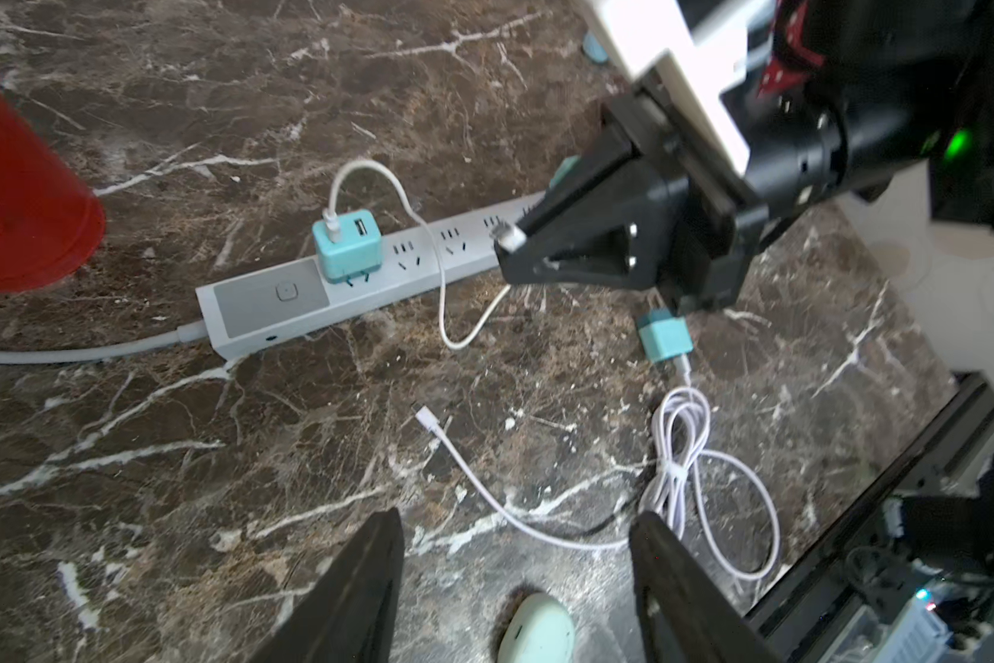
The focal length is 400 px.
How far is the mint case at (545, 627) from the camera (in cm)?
27.5
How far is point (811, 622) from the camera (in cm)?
35.0
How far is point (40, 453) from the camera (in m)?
0.239
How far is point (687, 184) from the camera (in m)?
0.163
